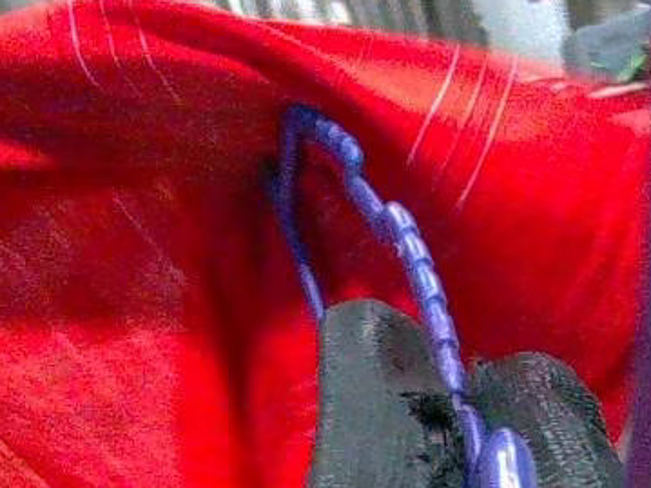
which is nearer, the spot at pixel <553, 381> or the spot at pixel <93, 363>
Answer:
Should be the spot at pixel <553, 381>.
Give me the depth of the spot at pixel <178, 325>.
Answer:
Looks like 22.4 cm.
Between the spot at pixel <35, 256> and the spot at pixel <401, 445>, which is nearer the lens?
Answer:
The spot at pixel <401, 445> is in front.
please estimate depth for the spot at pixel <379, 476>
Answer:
Maybe 6.0 cm.
